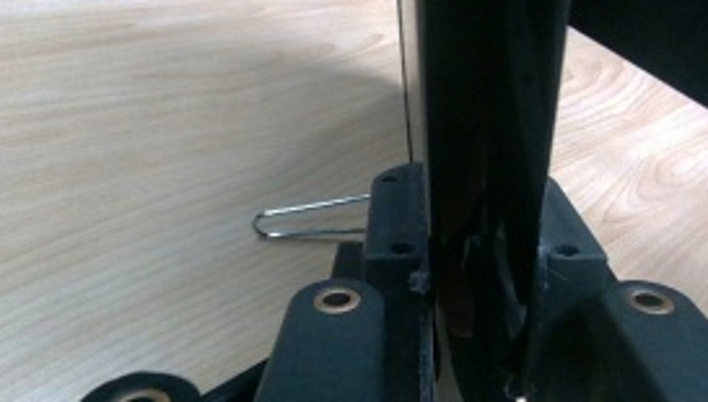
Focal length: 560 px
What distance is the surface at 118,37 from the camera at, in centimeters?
Roughly 35.6 cm

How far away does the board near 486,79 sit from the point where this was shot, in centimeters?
Roughly 6.4 cm

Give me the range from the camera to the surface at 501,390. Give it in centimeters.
Roughly 8.3 cm

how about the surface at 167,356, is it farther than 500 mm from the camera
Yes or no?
No

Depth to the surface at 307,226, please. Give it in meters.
Roughly 0.267 m

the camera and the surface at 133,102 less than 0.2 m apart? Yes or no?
No

